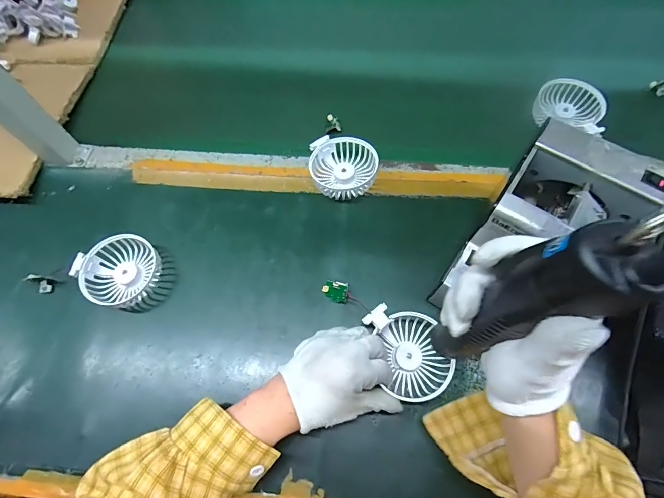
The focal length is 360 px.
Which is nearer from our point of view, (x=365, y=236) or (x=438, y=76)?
(x=365, y=236)

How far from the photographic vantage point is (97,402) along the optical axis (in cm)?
39.8

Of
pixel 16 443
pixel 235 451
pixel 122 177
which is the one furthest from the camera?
pixel 122 177

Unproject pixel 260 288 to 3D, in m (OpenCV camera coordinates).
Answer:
(-0.089, 0.049, 0.444)

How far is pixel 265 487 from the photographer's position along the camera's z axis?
1.182ft

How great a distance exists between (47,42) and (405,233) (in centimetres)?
69.7

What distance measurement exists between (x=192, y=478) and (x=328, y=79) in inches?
21.80

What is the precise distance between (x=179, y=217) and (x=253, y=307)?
16.8 cm

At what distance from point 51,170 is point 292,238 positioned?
0.37 m

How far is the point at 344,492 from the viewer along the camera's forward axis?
354 mm

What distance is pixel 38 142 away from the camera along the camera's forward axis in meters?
0.49

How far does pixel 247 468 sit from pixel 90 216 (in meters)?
0.40

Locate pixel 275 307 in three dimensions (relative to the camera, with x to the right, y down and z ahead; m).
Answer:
(-0.068, 0.070, 0.433)

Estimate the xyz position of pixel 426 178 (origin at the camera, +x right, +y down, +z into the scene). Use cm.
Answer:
(12.8, -9.6, 48.7)

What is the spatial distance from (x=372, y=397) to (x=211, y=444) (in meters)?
0.15

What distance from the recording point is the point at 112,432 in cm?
38.7

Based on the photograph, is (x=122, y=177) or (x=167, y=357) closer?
(x=167, y=357)

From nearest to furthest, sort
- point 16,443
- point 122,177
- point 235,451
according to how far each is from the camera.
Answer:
point 235,451
point 16,443
point 122,177

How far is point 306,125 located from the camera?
1.926 feet

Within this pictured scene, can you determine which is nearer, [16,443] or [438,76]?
[16,443]

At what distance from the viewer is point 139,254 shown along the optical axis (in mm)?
456

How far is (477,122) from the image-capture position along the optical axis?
1.784 feet

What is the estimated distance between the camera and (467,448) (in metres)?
0.34
